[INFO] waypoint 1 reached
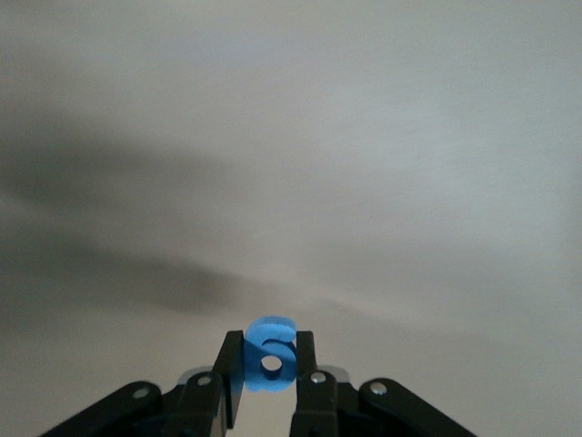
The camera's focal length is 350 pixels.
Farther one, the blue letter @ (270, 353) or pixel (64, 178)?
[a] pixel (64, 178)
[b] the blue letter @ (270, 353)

a

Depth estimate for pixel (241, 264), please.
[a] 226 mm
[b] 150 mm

a

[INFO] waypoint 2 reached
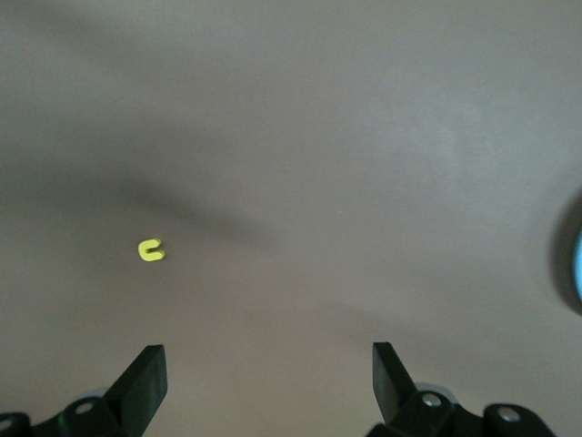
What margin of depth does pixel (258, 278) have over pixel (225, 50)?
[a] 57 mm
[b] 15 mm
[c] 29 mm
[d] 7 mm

a

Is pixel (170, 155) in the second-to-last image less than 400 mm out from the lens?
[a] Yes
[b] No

a

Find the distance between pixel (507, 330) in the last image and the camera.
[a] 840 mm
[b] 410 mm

b

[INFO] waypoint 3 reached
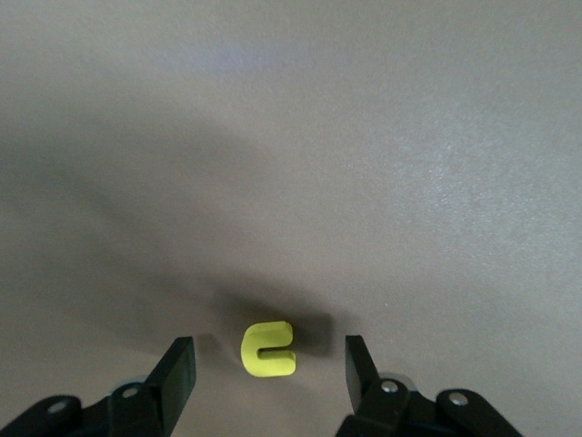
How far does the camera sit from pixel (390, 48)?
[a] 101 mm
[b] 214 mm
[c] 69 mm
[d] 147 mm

d

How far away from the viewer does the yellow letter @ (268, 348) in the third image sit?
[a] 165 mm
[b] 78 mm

a

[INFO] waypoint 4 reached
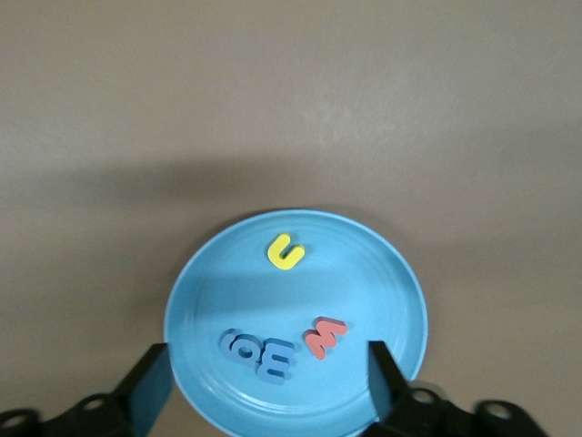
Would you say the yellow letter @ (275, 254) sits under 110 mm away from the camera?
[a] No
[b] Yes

a

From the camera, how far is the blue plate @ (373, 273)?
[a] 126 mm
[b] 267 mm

b

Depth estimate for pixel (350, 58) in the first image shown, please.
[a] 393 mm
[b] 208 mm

b

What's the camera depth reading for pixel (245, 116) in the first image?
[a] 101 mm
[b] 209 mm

b

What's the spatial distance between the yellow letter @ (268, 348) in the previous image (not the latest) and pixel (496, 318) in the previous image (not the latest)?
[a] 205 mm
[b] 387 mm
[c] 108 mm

c

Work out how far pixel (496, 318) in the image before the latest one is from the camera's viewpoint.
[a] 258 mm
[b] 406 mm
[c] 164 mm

c

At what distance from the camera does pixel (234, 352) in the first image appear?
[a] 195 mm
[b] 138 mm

b

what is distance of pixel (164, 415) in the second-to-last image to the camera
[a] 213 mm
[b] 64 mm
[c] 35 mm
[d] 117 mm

d

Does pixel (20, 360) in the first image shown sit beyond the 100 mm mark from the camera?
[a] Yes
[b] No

a

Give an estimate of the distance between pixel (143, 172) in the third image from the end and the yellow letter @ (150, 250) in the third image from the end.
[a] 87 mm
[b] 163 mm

a

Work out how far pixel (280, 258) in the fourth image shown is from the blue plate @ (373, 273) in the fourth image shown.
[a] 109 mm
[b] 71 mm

b

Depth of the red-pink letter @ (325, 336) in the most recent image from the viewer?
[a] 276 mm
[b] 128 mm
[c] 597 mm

a

